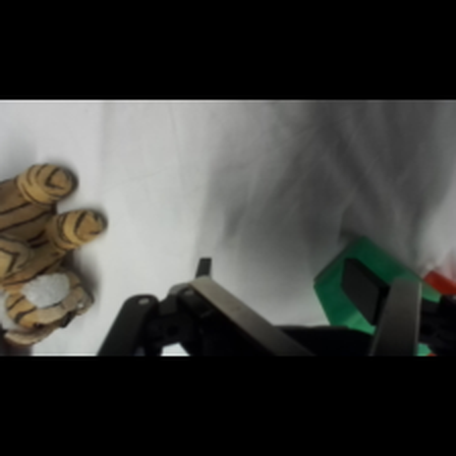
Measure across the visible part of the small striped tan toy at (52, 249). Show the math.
Real size ≈ 13.7 cm
Endpoints: (52, 165), (52, 332)
Apparent size = 332 − 165 = 167 px
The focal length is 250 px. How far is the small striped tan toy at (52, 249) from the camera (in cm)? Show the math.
Depth = focal length × real size ÷ apparent size = 250 × 13.7 ÷ 167 = 20.5 cm
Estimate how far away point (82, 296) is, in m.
0.221
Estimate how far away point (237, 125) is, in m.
0.184
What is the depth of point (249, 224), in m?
0.201
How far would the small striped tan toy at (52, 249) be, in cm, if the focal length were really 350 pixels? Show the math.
Depth = focal length × real size ÷ apparent size = 350 × 13.7 ÷ 167 = 28.7 cm
